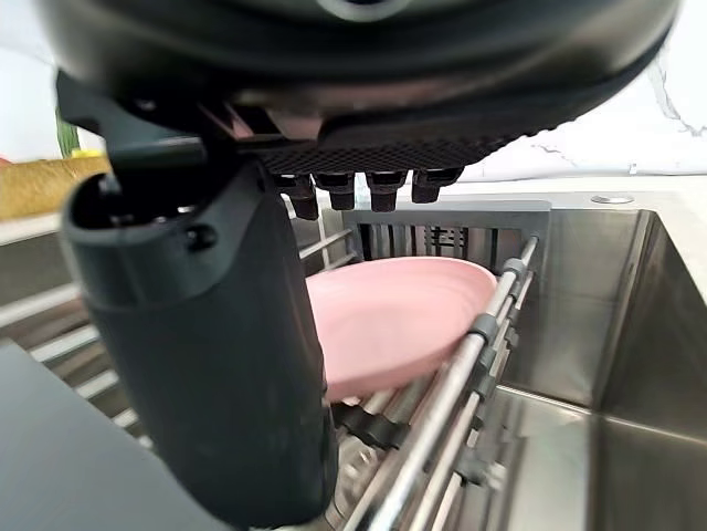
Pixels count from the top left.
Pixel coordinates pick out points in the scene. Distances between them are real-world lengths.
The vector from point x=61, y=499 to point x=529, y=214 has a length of 34.3 cm.
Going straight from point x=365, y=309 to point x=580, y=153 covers 30.8 cm.
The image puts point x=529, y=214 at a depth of 29.5 cm.
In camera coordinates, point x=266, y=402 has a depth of 6.2 cm.
